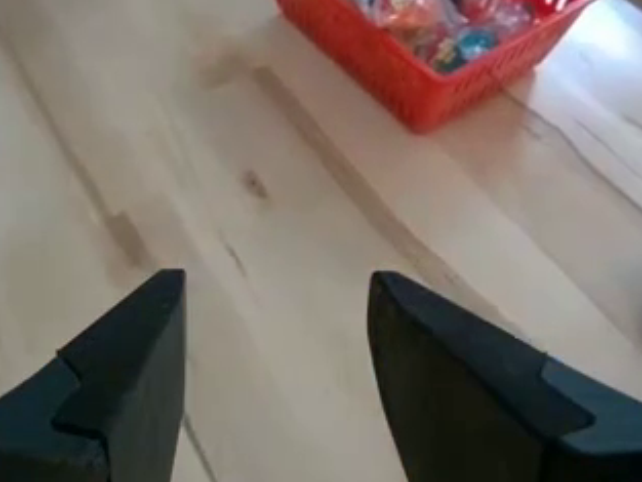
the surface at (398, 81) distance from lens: 12.8 in
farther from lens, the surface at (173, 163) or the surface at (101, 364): the surface at (173, 163)
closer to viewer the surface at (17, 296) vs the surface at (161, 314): the surface at (161, 314)
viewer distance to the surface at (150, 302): 3.6 in
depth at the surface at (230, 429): 10.5 in
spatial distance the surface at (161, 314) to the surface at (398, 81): 10.2 in
